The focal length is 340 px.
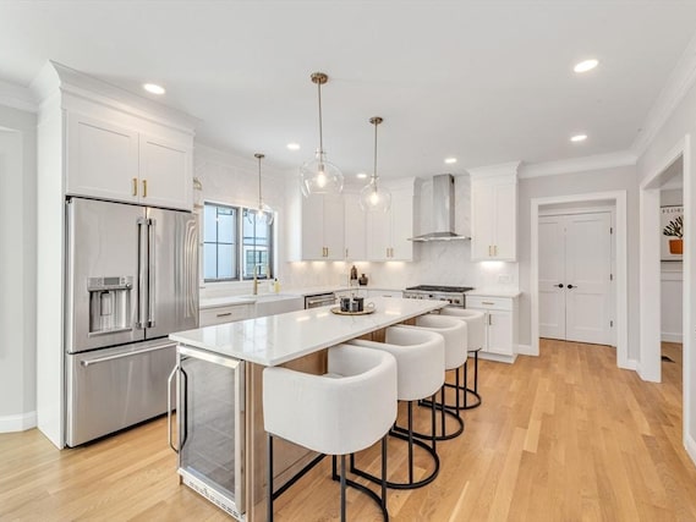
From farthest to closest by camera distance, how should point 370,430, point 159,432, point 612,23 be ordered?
point 159,432, point 612,23, point 370,430

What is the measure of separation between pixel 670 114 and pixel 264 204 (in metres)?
4.38

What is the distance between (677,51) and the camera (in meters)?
2.09

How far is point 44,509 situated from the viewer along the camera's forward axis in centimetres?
192

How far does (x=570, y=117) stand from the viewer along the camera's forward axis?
310cm

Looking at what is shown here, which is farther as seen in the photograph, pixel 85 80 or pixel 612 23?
pixel 85 80

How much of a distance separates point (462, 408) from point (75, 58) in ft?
13.0

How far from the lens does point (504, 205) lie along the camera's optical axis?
4617 millimetres

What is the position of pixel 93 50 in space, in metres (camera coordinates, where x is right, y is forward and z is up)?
(-1.61, 2.23, 1.34)

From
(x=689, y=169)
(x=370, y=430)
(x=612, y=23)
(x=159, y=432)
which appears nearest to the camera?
(x=370, y=430)

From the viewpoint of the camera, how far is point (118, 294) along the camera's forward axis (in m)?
2.73

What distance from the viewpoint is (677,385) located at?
3463mm

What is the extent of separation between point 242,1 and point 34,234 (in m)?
2.49

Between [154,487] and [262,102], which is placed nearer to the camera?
[154,487]

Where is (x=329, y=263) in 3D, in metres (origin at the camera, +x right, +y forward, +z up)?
(-0.31, 5.95, -0.04)

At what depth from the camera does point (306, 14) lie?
1.85m

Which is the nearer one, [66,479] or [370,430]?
[370,430]

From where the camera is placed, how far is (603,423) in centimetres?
270

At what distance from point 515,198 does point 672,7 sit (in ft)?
9.60

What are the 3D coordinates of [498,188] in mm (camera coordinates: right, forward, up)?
(2116, 4670, 1012)

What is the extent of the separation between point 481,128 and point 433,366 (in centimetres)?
254

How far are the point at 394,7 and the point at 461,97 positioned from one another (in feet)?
3.89

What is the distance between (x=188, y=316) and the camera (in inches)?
124
